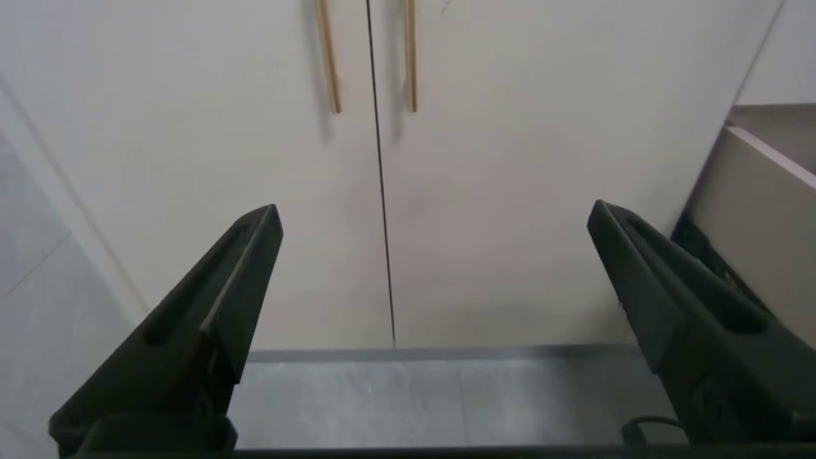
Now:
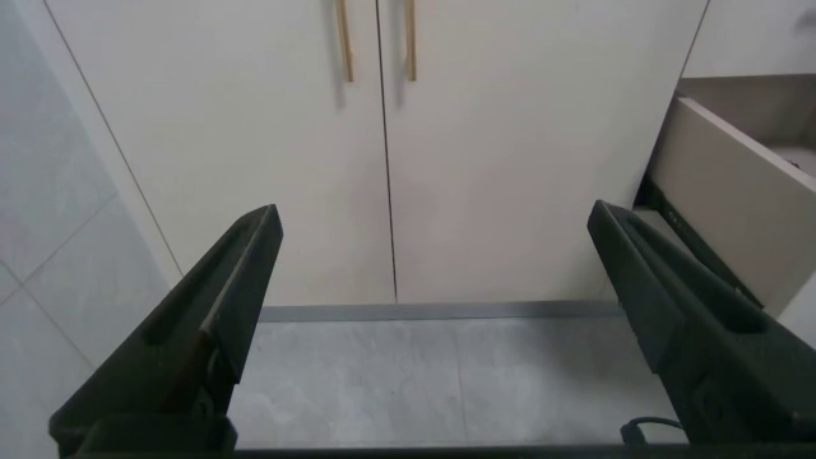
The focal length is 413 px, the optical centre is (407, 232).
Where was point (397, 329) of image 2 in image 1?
[395, 371]
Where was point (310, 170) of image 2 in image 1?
[293, 210]
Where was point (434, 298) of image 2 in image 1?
[436, 342]
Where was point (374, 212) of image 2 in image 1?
[368, 254]
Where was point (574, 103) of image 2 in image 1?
[605, 135]
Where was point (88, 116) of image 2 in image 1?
[25, 151]
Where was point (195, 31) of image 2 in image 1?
[146, 52]
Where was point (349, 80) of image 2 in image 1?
[337, 111]
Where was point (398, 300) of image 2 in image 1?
[396, 344]
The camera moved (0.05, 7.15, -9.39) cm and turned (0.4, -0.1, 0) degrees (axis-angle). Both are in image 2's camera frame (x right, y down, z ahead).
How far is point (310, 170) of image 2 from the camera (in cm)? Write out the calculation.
Match in image 1: (293, 210)
Lens distortion: small
With the camera's turn undone = (293, 210) rotated by (-0.4, 0.1, 0) degrees = (294, 213)
Disparity in y = 213 - 170 = 43 px
Pixels from centre = 213 - 232 = -19 px
Depth = (focal length * move down - pixels from centre * move ahead) / disparity = (413 * 7.15 - (-19) * (-9.39)) / 43 = (2952.95 - 178.41) / 43 = 2774.54 / 43 = 64.5 cm
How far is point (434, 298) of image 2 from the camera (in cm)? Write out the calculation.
Match in image 1: (436, 342)
Lens distortion: small
With the camera's turn undone = (436, 342) rotated by (-0.4, 0.1, 0) degrees = (437, 345)
Disparity in y = 345 - 298 = 47 px
Pixels from centre = 345 - 232 = 113 px
Depth = (focal length * move down - pixels from centre * move ahead) / disparity = (413 * 7.15 - 113 * (-9.39)) / 47 = (2952.95 - (-1061.07)) / 47 = 4014.02 / 47 = 85.4 cm
